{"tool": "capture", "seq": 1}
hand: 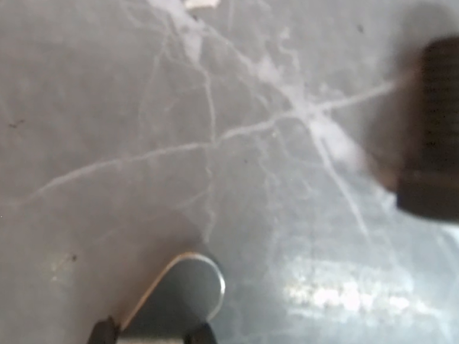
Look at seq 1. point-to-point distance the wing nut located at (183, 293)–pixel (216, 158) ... 3 centimeters
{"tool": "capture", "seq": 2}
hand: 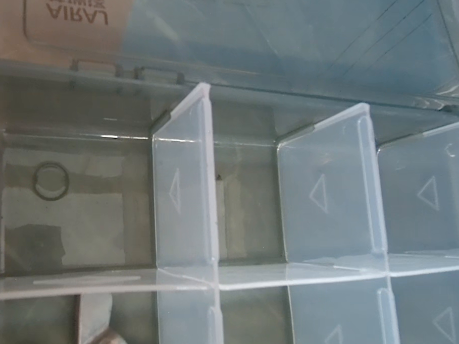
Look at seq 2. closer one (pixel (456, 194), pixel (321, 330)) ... pixel (321, 330)
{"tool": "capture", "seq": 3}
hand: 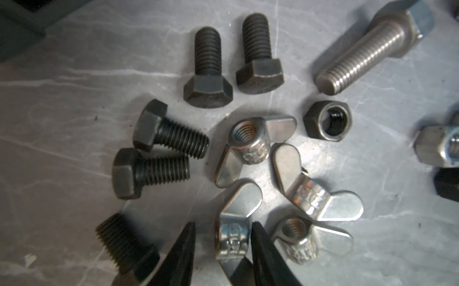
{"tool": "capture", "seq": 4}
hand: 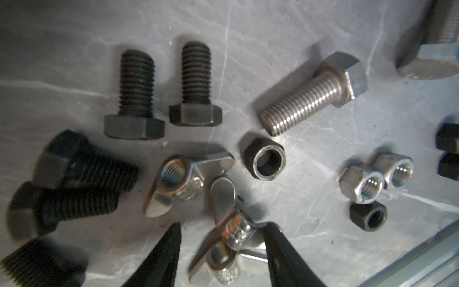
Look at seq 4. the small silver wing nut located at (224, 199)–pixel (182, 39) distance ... 8 centimeters
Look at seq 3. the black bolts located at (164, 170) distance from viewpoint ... 8 centimeters
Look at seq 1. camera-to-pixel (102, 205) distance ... 9 centimeters
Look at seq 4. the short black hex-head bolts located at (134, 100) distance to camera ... 7 centimeters
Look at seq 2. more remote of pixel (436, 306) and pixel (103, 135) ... pixel (436, 306)
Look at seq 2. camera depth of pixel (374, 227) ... 15 centimeters
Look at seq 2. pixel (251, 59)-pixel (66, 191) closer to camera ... pixel (66, 191)
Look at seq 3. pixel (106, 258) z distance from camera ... 9 centimeters
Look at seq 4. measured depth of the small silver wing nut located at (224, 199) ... 10 centimeters
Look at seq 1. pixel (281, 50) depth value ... 9 centimeters
